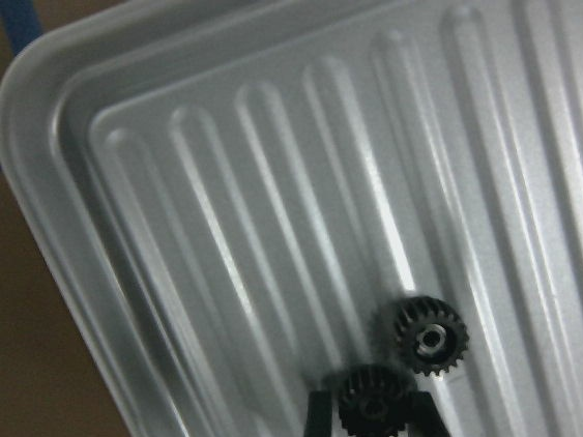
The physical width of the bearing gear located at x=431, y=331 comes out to 0.8 inches.
